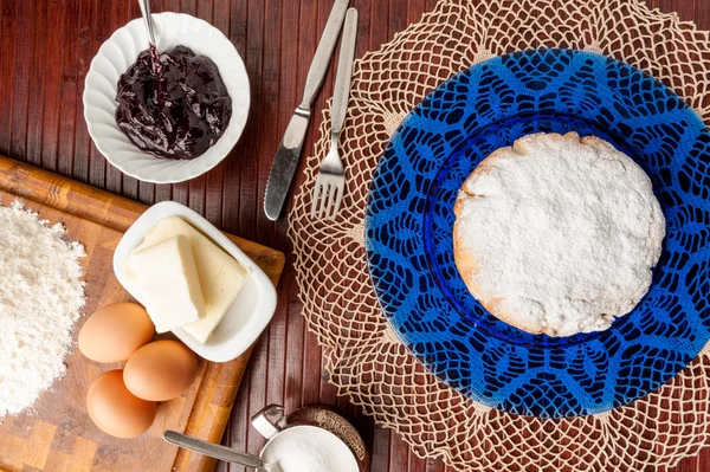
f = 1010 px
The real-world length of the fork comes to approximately 169 millimetres.
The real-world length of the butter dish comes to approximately 129 millimetres.
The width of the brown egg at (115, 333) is 44 millimetres.
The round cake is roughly 155 millimetres across.
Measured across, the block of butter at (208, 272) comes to 66 millimetres.
